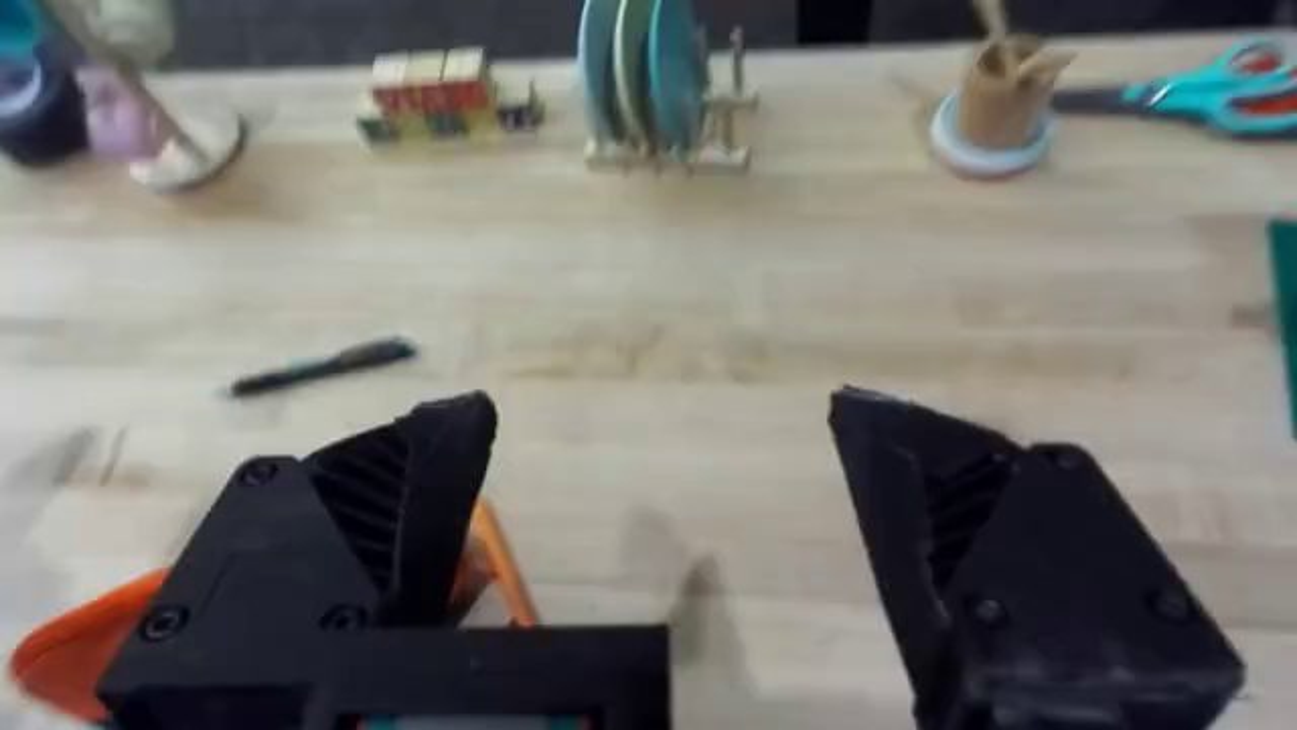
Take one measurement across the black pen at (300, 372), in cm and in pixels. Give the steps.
Real size ≈ 13.4 cm
Edge pixels: (229, 390), (411, 344)
Apparent size = √((411 − 229)² + (390 − 344)²) = 188 px
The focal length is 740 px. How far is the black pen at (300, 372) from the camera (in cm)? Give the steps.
Depth = focal length × real size ÷ apparent size = 740 × 13.4 ÷ 188 = 52.7 cm
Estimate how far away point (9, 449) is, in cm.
53.2
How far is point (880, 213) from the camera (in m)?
0.54
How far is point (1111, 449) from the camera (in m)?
0.44
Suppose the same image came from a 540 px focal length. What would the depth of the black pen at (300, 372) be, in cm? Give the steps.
Depth = focal length × real size ÷ apparent size = 540 × 13.4 ÷ 188 = 38.5 cm
